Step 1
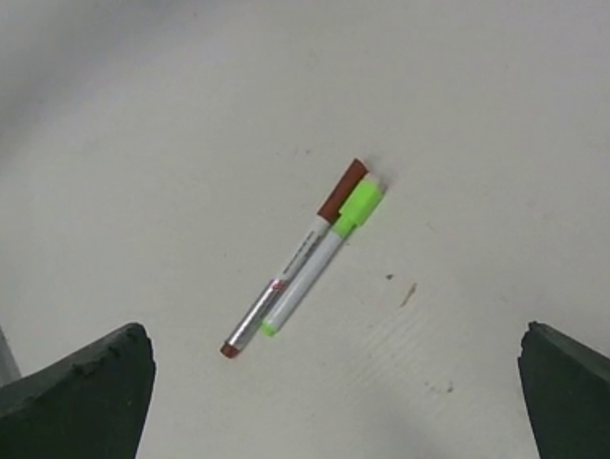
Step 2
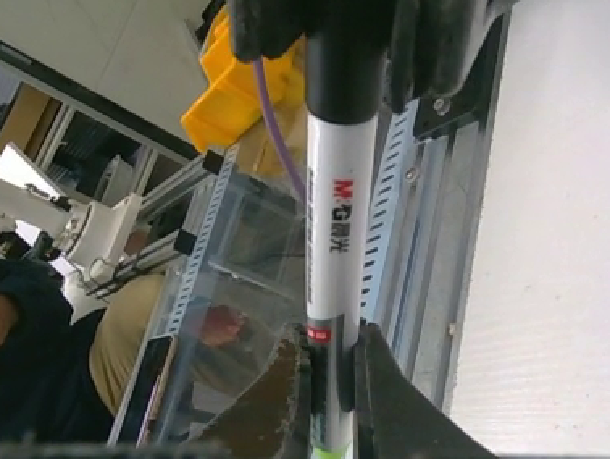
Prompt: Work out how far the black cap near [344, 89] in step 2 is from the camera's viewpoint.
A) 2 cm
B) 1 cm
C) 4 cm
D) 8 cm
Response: D

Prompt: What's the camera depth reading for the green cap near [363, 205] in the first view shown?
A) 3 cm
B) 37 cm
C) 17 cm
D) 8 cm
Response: B

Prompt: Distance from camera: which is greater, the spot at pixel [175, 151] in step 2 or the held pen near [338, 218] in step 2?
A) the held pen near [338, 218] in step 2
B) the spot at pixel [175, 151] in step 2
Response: B

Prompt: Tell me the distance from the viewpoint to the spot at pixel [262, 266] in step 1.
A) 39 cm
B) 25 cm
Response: A

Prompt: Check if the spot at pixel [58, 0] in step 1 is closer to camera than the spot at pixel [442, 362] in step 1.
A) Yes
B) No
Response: B

